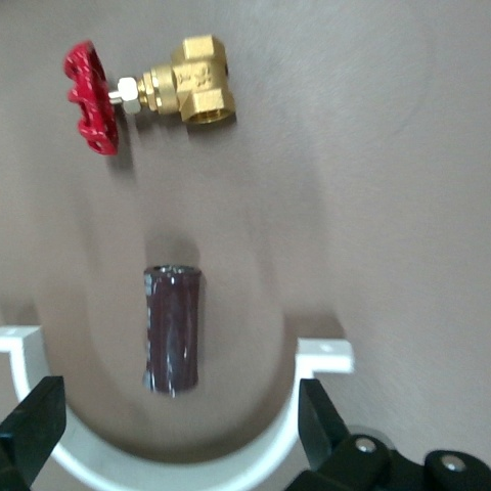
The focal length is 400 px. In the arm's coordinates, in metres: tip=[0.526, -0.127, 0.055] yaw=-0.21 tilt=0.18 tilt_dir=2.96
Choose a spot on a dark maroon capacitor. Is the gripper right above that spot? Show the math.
Dark maroon capacitor: pixel (174, 327)
Spot straight below the gripper: (207, 351)
Offset right in the picture ≈ -0.012 m
Offset up in the picture ≈ 0.020 m
Picture right, in the arm's axes = (cos(yaw), sin(yaw)) = (cos(-0.21), sin(-0.21)) = (0.978, -0.208)
Picture up, in the arm's axes = (-sin(yaw), cos(yaw)) = (0.208, 0.978)
Move = offset right · picture right + offset up · picture up = -0.012 · (0.978, -0.208) + 0.020 · (0.208, 0.978) = (-0.008, 0.022) m
Goal = tip + move = (0.526, -0.127) + (-0.008, 0.022) = (0.518, -0.105) m
Distance to move = √((-0.008)² + 0.022²) = 0.023 m
Lined up (within 0.02 m)? 0.023 ≥ 0.02, so no
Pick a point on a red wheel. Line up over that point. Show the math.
Red wheel: pixel (90, 96)
Spot straight below the gripper: (207, 351)
Offset right in the picture ≈ -0.041 m
Offset up in the picture ≈ 0.128 m
Picture right, in the arm's axes = (cos(yaw), sin(yaw)) = (cos(-0.21), sin(-0.21)) = (0.978, -0.208)
Picture up, in the arm's axes = (-sin(yaw), cos(yaw)) = (0.208, 0.978)
Move = offset right · picture right + offset up · picture up = -0.041 · (0.978, -0.208) + 0.128 · (0.208, 0.978) = (-0.013, 0.134) m
Goal = tip + move = (0.526, -0.127) + (-0.013, 0.134) = (0.513, 0.007) m
Distance to move = √((-0.013)² + 0.134²) = 0.135 m
Lined up to begin with (within 0.02 m)? 0.135 ≥ 0.02, so no
